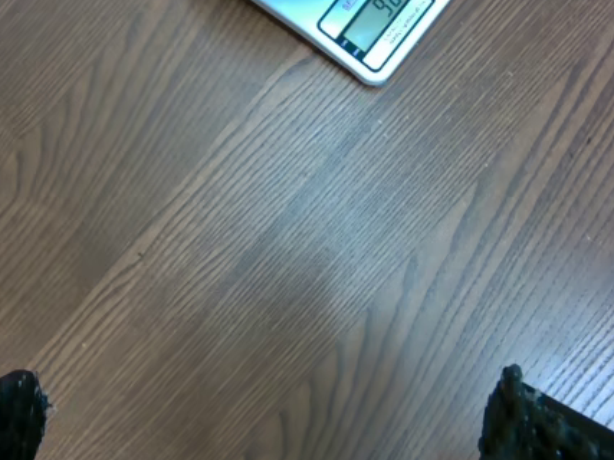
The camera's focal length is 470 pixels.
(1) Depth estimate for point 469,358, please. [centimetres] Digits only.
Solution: 33
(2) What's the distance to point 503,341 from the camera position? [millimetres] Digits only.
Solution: 330
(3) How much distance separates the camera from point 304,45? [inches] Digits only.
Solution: 14
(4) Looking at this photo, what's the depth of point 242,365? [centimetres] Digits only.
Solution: 33
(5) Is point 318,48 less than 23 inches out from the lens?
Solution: yep
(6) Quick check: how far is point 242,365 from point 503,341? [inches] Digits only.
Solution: 7
